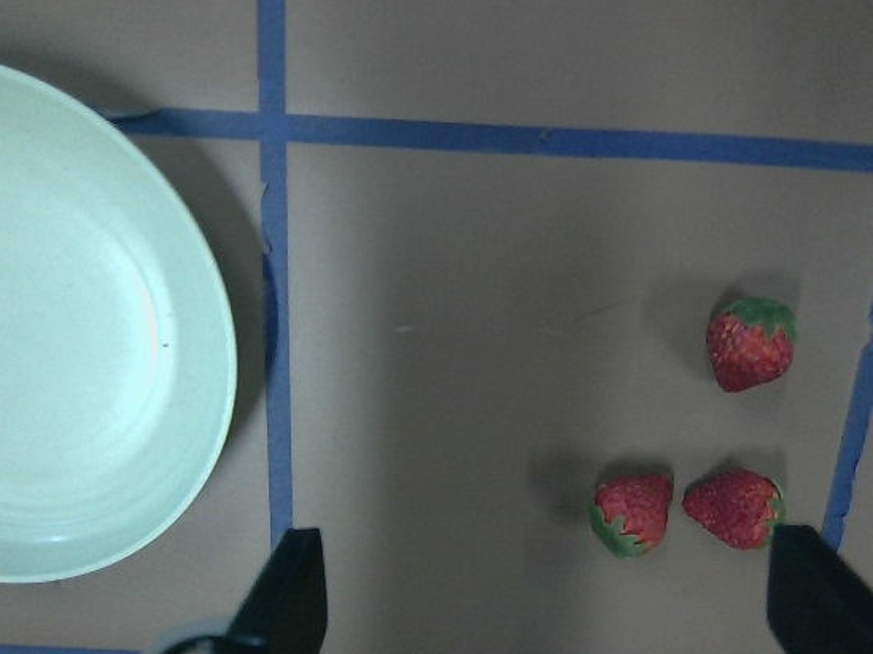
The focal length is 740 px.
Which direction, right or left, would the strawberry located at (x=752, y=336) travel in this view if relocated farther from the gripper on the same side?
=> Right.
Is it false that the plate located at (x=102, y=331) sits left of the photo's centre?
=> No.
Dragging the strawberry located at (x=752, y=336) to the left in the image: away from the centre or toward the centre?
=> Toward the centre.
